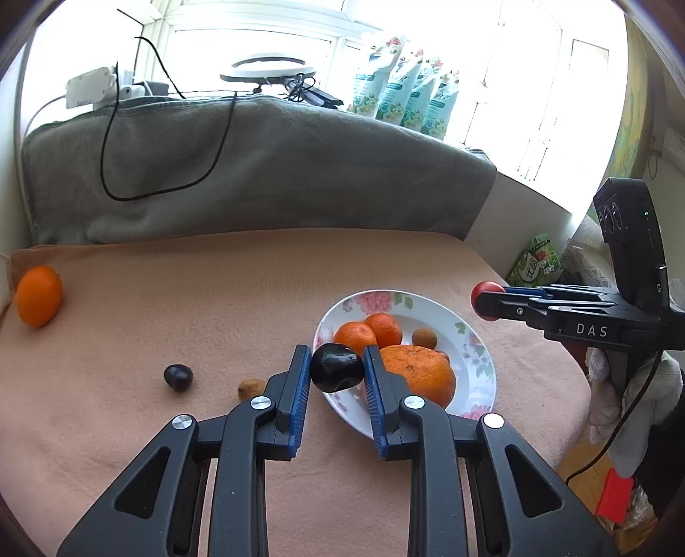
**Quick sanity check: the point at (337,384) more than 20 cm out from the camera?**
no

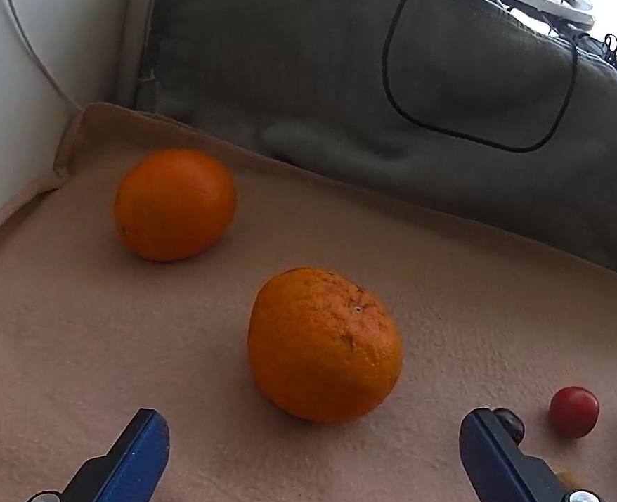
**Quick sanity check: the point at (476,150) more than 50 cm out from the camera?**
no

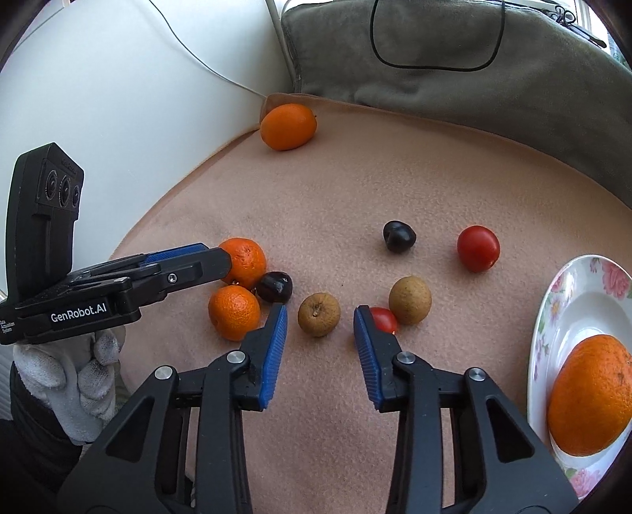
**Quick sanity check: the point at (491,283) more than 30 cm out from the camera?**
no

